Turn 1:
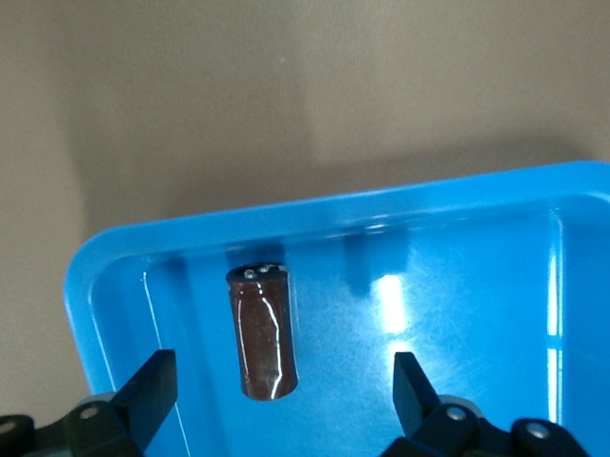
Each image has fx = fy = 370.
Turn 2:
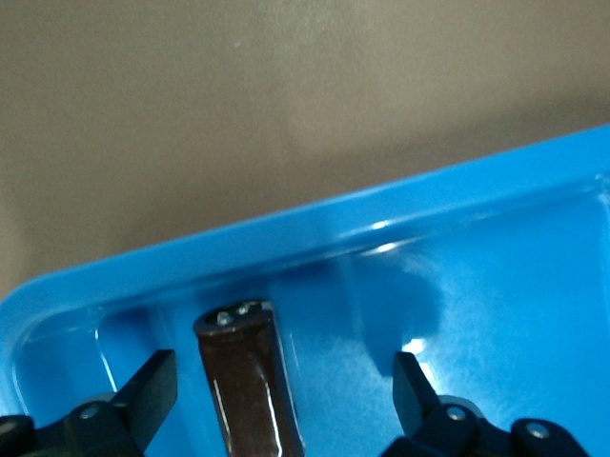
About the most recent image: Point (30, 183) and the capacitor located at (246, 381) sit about 116 mm from each other.
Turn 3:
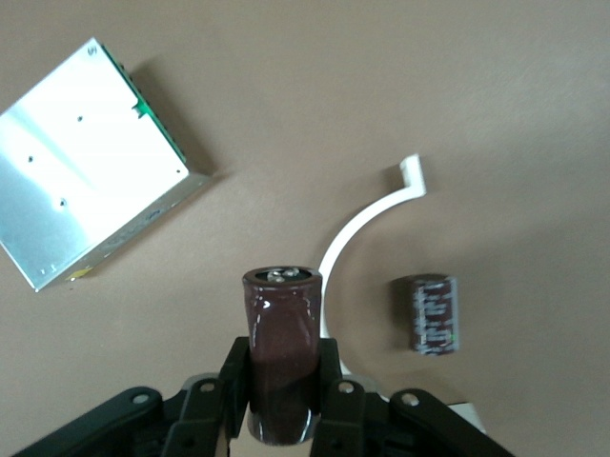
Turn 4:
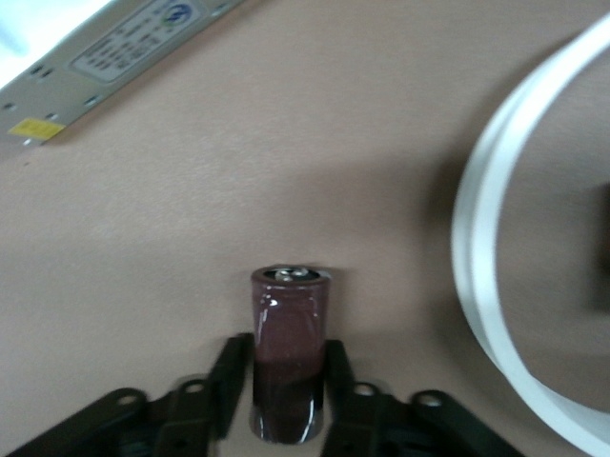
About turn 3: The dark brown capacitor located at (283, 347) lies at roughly 129 mm from the camera.
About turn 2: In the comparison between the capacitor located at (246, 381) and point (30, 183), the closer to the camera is the capacitor located at (246, 381).
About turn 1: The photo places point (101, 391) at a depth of 177 mm.
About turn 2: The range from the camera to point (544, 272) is 144 mm.
